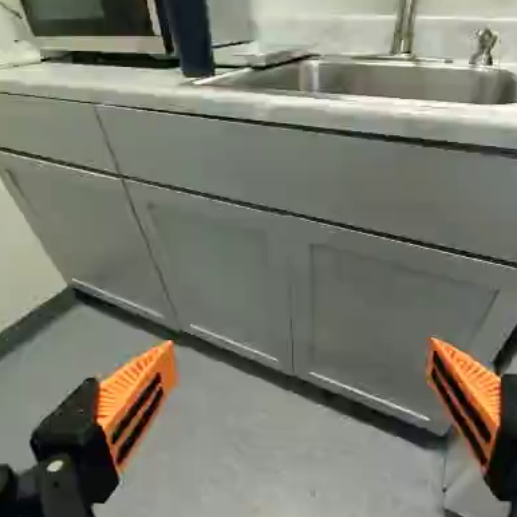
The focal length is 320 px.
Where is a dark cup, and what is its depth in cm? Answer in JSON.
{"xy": [186, 24], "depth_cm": 57.7}
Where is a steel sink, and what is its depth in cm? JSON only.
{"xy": [394, 82], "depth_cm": 75.8}
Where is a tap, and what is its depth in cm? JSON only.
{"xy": [407, 0], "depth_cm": 67.2}
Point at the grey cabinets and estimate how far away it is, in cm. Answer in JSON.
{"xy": [220, 265], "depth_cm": 72.6}
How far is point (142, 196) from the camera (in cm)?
70.8
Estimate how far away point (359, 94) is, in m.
0.803
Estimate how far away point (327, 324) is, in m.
0.683
